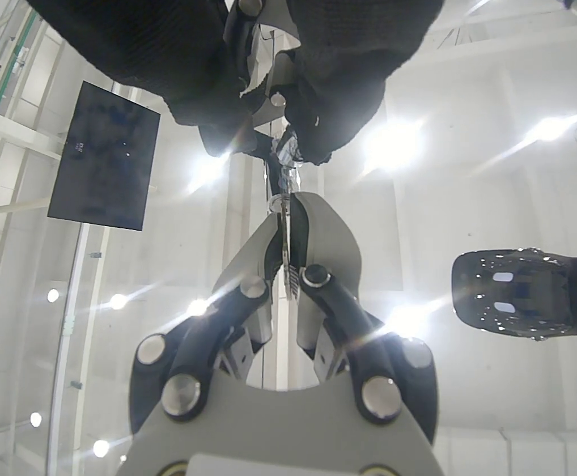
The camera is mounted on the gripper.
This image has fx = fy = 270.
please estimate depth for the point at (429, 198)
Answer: 10.6 ft.
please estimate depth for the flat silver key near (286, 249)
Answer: 0.4 ft.
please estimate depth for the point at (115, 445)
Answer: 12.0 ft.
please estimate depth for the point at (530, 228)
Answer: 9.4 ft.
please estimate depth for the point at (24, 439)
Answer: 12.8 ft.
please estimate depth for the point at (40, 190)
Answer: 12.8 ft.
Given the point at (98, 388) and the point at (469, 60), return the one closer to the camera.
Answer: The point at (469, 60).
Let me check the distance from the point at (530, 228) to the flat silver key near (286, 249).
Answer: 12.3 ft.
